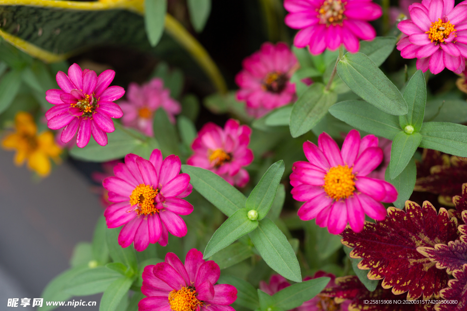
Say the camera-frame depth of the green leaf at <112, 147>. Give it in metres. I'd estimate 0.276 metres.
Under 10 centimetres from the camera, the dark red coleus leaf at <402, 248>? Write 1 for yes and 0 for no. 0
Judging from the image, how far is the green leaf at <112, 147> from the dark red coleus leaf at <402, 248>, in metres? Approximately 0.157 metres.
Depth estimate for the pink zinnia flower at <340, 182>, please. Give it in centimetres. Estimated at 21.0 centimetres.
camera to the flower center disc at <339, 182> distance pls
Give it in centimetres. Around 21.1 centimetres.
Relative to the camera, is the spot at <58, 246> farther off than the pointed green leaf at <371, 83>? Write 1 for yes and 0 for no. 1
